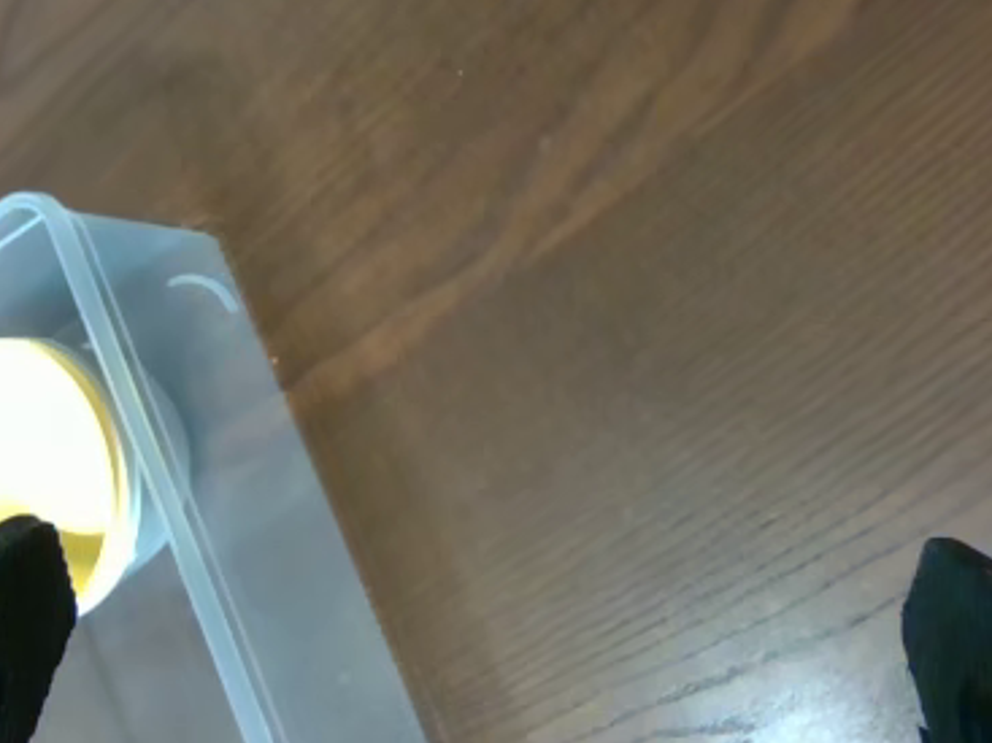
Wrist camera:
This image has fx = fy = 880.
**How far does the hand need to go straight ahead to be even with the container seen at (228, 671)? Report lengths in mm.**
126 millimetres

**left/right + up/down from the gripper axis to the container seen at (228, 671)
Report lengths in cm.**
7.8 centimetres left, 15.4 centimetres down

